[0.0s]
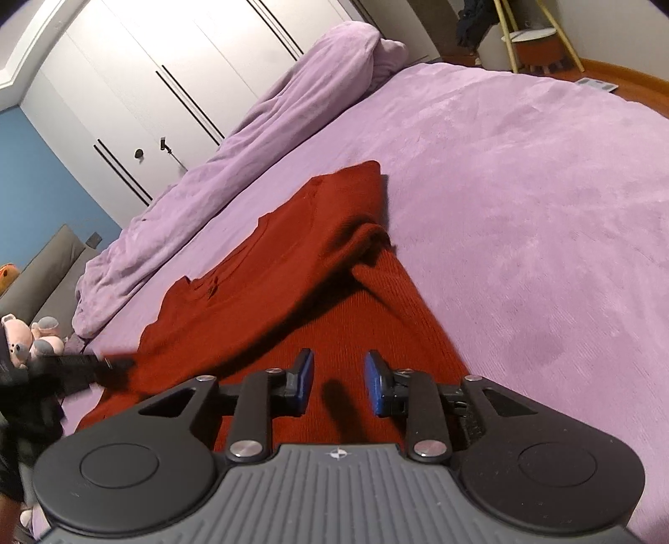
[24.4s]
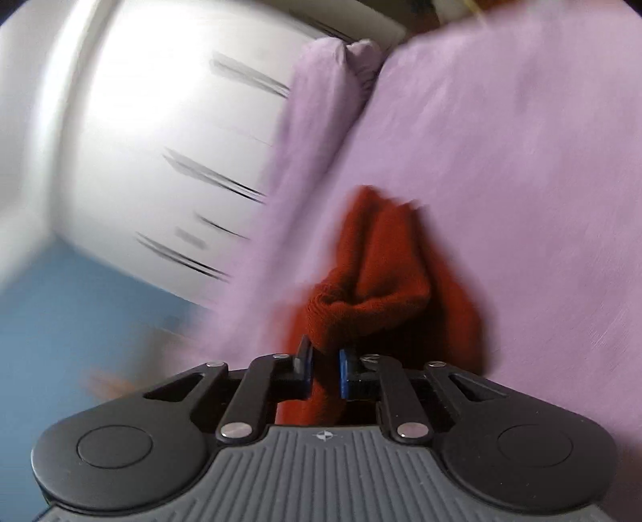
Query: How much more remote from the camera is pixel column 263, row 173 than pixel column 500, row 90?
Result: Relative to the camera, pixel column 263, row 173 is deeper than pixel column 500, row 90 by 186.7cm.
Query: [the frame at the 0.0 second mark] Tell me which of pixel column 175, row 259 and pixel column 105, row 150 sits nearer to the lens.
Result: Between pixel column 175, row 259 and pixel column 105, row 150, the lens is nearest to pixel column 175, row 259.
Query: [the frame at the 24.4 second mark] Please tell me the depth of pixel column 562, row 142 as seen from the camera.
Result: Seen from the camera, pixel column 562, row 142 lies at a depth of 11.8cm.
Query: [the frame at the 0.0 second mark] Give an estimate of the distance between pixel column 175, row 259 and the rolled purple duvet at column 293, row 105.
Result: Straight-line distance, pixel column 175, row 259 to the rolled purple duvet at column 293, row 105: 50.5cm.
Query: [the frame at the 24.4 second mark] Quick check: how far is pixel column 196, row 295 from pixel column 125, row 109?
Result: The direct distance between pixel column 196, row 295 and pixel column 125, row 109 works out to 176.7cm.
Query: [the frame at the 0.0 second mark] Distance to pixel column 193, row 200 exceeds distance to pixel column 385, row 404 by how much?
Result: Subtracting the depth of pixel column 385, row 404 from that of pixel column 193, row 200 gives 66.7cm.
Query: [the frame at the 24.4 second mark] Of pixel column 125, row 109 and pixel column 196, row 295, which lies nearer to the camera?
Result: From the camera's viewpoint, the closer of pixel column 125, row 109 and pixel column 196, row 295 is pixel column 125, row 109.
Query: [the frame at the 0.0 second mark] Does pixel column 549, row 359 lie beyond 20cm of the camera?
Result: no
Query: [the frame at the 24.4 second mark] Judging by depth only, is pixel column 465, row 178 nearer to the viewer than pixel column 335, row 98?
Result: yes
